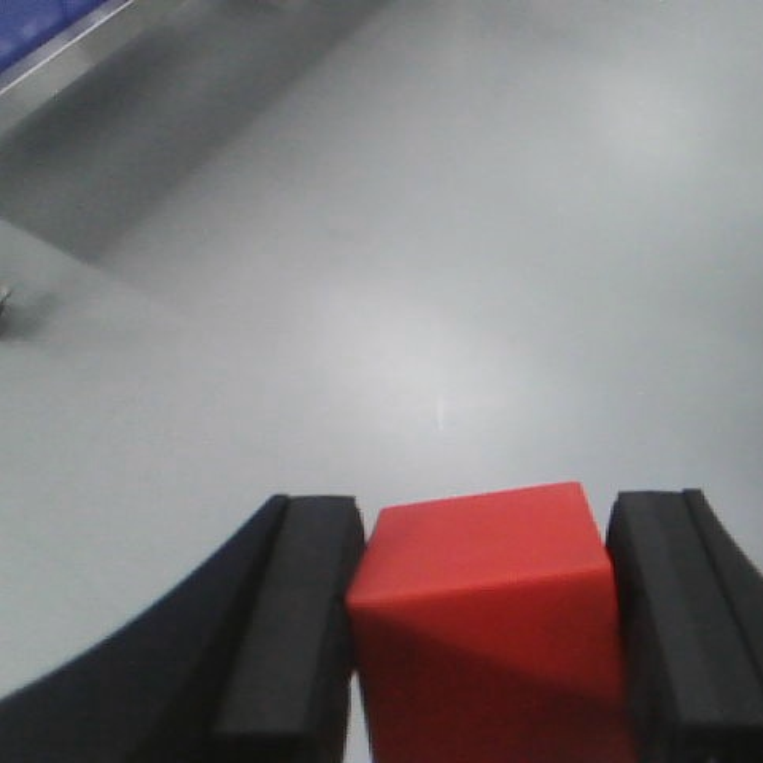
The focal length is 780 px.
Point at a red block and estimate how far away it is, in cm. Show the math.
Position in the image: (484, 596)
Opposite edges: (357, 652), (617, 620)
Size in pixels = sqrt((617 - 357)**2 + (652 - 620)**2) = 262 px
Physical size ~ 3.6 cm
Distance from the camera = focal length * physical size / size in pixels = 780 * 3.6 / 262 = 10.7 cm
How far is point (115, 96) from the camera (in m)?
1.748
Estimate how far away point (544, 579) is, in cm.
10.7
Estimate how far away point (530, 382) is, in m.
1.312
